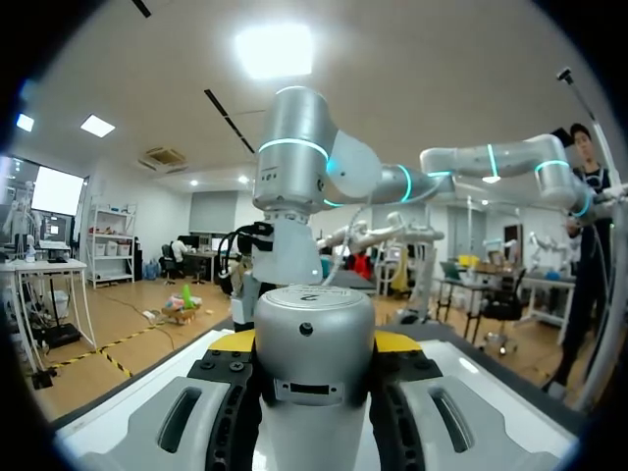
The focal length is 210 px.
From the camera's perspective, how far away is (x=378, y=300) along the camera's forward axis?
4.003 metres

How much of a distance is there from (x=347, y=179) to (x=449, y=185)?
366mm

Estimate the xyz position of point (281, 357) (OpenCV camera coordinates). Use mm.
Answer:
(-14, 43, 68)

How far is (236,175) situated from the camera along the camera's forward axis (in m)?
4.203

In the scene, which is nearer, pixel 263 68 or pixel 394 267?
pixel 263 68

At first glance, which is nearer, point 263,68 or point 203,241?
point 263,68

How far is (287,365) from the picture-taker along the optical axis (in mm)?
67

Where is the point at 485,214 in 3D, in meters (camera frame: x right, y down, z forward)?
(4.224, -0.715, 4.007)

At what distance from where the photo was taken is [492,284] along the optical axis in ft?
4.853

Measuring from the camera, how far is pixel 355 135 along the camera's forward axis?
2.699 m

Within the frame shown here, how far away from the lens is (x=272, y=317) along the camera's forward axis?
0.072 metres

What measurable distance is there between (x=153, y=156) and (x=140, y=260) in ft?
7.574

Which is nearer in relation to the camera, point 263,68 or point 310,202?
point 310,202

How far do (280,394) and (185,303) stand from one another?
2549mm

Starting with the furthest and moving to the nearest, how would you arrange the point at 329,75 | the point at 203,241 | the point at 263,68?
1. the point at 203,241
2. the point at 329,75
3. the point at 263,68

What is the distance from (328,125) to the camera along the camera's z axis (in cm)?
27.3

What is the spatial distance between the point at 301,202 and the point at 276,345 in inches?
7.82

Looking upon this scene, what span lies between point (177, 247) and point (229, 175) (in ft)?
6.874

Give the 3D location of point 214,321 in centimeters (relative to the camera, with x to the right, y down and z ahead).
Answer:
(-130.6, 98.7, 223.8)

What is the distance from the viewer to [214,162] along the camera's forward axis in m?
3.563

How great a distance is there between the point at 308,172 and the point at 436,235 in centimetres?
189.3

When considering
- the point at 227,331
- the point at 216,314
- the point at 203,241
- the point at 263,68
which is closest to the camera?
the point at 227,331

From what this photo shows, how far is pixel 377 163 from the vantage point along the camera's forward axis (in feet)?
1.092
